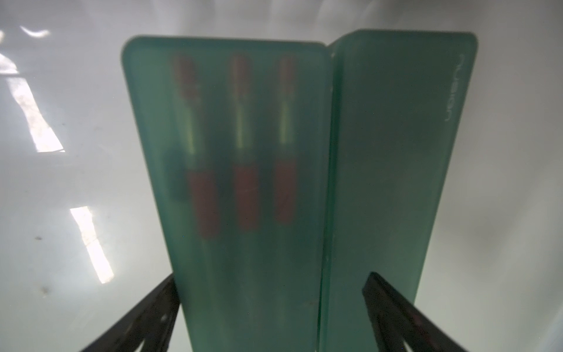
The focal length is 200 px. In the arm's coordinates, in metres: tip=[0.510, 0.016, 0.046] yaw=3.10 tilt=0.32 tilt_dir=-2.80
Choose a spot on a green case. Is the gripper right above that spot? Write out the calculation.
Green case: at (360, 99)
Where the gripper would land: (262, 246)
Offset right in the picture ≈ 0.033 m
Offset up in the picture ≈ 0.078 m
Picture right, in the arm's axes = (cos(yaw), sin(yaw)) = (cos(3.10), sin(3.10)) = (-0.999, 0.042)
Picture up, in the arm's axes = (-sin(yaw), cos(yaw)) = (-0.042, -0.999)
Move = offset right · picture right + offset up · picture up = 0.033 · (-0.999, 0.042) + 0.078 · (-0.042, -0.999) = (-0.036, -0.077) m
Target = tip + move = (0.510, 0.016) + (-0.036, -0.077) = (0.474, -0.061) m
Distance to move = √((-0.036)² + (-0.077)²) = 0.085 m
Lined up (within 0.02 m)? 0.085 ≥ 0.02, so no
